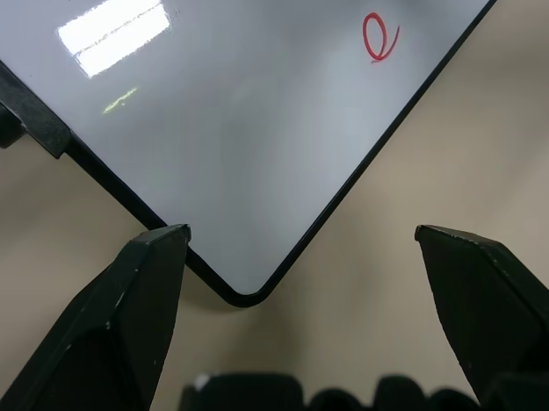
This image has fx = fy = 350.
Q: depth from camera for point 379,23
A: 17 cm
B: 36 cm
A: A
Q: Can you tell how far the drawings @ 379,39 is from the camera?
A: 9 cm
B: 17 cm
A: B
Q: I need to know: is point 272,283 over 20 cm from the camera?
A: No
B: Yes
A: A
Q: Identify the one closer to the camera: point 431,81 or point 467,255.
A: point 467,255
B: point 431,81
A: A
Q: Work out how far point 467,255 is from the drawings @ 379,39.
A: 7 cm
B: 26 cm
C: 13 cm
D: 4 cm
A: C
